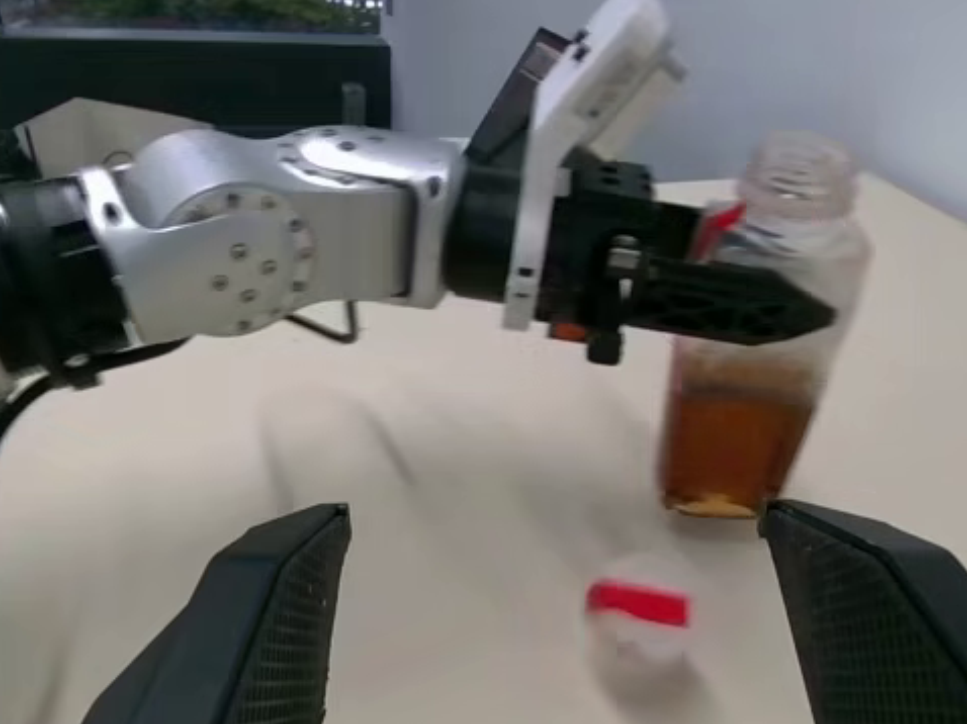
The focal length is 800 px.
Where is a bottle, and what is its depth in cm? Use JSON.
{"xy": [741, 401], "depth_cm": 32.4}
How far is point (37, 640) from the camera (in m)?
0.299
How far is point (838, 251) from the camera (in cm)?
28.0
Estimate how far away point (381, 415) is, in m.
0.432
